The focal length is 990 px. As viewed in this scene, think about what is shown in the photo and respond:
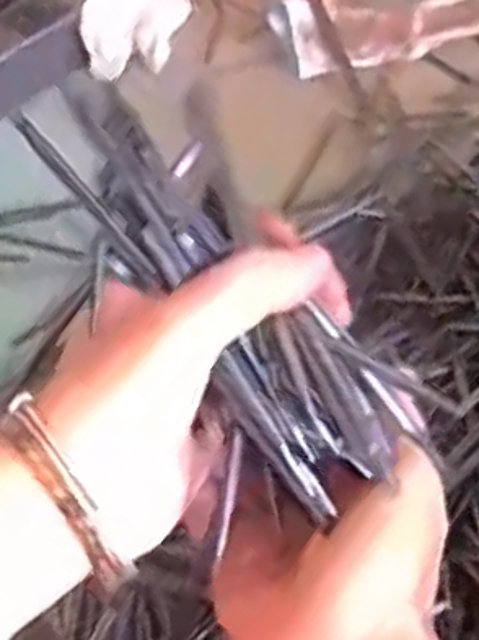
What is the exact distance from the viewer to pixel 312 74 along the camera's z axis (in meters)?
0.80

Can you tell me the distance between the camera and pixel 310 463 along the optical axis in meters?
0.31

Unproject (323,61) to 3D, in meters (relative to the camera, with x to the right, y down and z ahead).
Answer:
(0.064, -0.201, 0.802)

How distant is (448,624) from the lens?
0.45 metres

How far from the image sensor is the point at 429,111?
730mm

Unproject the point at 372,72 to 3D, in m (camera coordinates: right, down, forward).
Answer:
(0.101, -0.190, 0.795)

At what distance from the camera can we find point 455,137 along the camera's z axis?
0.72 metres

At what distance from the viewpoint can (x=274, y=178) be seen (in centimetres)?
73.7

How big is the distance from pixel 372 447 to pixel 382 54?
557mm

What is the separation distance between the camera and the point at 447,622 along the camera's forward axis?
0.45 metres

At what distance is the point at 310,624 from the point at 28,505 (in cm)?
9.3

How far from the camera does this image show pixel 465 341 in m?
0.57

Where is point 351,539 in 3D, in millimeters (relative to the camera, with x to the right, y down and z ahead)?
(34, 68, 304)

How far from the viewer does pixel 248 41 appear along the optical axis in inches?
33.02
